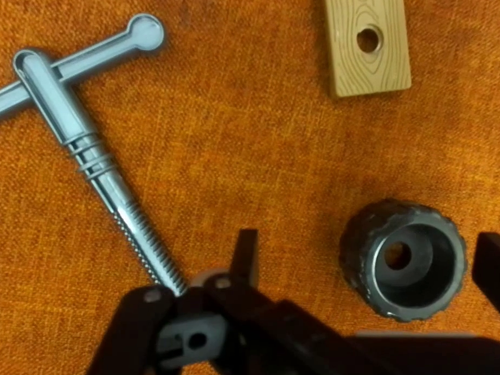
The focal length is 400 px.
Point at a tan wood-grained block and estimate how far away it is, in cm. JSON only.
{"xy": [367, 33], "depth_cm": 19.0}
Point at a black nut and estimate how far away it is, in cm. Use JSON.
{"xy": [401, 242], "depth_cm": 20.3}
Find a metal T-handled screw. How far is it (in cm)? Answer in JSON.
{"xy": [57, 102], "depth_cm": 16.0}
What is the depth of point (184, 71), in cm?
18.0
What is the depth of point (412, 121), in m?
0.205
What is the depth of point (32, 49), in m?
0.159
